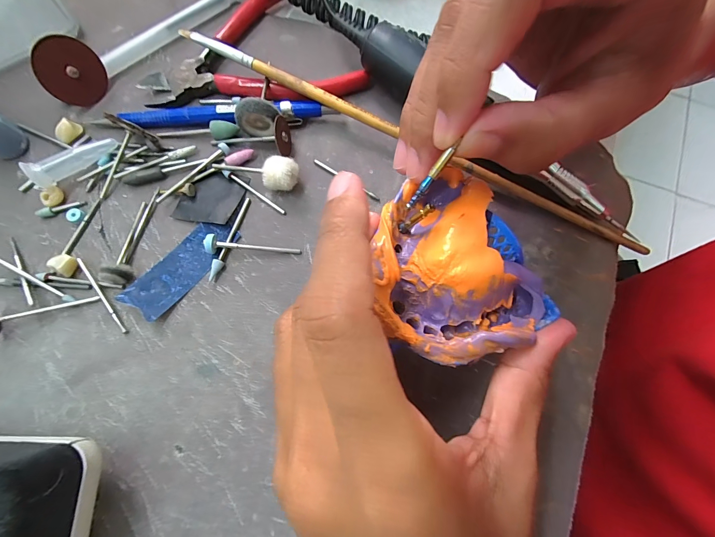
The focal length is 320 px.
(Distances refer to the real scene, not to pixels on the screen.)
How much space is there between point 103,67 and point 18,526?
21.3 centimetres

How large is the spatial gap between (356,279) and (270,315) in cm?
9.7

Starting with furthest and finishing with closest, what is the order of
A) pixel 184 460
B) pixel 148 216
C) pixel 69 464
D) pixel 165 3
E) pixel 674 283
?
pixel 674 283
pixel 165 3
pixel 148 216
pixel 184 460
pixel 69 464

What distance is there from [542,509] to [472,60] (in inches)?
7.04

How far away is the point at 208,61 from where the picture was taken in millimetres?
187

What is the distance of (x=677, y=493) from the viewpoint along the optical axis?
18.0 cm

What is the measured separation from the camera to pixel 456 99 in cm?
9.2

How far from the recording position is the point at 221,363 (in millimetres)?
154

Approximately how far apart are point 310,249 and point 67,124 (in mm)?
147

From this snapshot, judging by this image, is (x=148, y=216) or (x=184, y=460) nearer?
(x=184, y=460)

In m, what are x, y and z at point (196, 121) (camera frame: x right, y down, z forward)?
(-0.090, -0.082, 0.179)

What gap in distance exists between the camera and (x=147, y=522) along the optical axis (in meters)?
0.136

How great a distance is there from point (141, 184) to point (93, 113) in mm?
59

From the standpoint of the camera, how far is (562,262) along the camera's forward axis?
17.3 centimetres

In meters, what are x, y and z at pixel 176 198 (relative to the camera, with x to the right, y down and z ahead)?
(-0.097, -0.038, 0.173)

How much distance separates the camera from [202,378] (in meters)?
0.152

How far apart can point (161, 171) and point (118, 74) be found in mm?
74

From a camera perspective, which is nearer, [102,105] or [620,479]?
[102,105]

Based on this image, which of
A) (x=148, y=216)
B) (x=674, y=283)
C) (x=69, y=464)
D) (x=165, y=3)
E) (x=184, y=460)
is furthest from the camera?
(x=674, y=283)

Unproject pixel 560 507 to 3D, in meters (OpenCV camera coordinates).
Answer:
(0.090, 0.106, 0.143)

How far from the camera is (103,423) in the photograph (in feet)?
0.476

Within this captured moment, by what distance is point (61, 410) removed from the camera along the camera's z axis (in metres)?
0.146

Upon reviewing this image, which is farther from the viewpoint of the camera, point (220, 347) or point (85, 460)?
point (220, 347)
